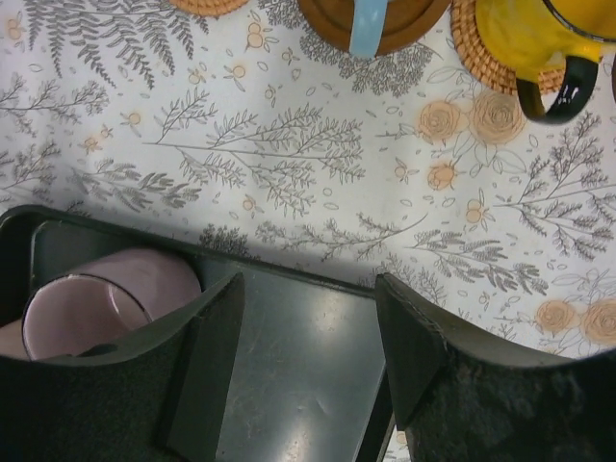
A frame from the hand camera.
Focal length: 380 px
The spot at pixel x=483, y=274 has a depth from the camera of 288mm.
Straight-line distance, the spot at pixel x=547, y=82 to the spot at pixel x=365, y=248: 167mm.
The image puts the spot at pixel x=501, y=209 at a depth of 276mm.
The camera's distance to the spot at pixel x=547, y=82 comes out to 249mm.
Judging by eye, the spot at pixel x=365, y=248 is 291mm from the camera.
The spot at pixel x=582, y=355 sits 295mm from the camera.
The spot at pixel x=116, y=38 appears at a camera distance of 271mm.
